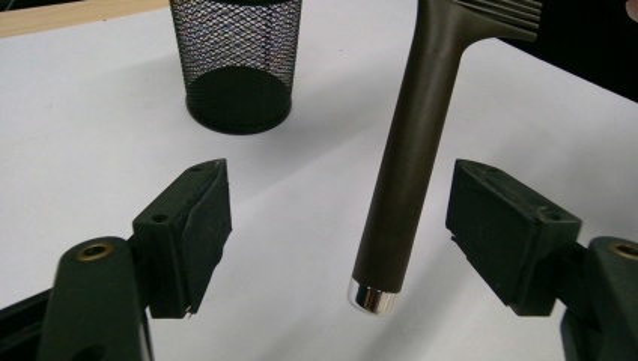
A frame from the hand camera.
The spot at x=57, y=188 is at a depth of 192 mm.
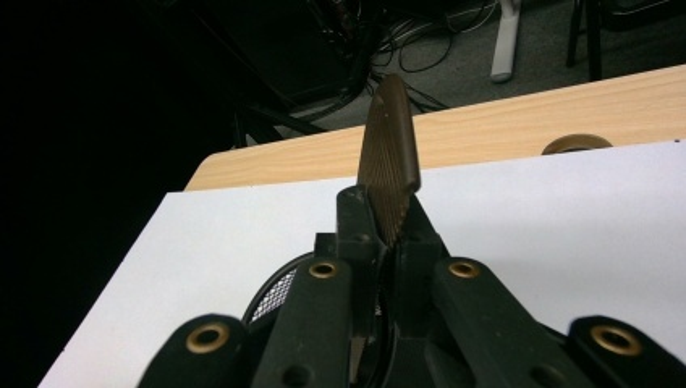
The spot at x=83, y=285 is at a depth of 1102 mm.
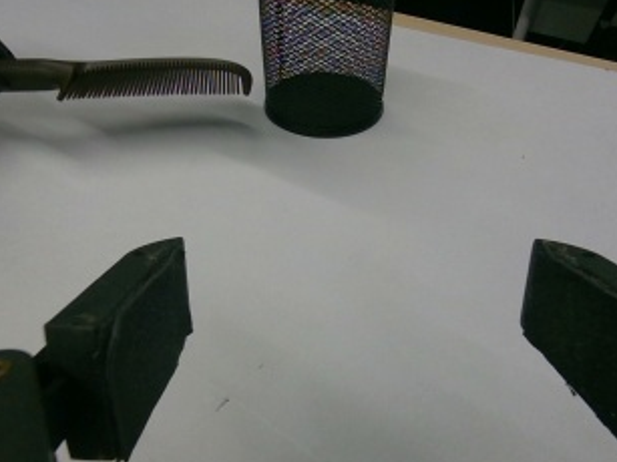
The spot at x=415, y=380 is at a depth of 164 mm.
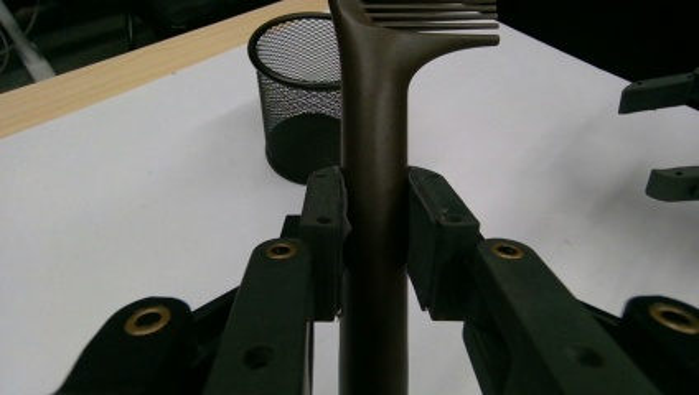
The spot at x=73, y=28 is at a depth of 1525 mm.
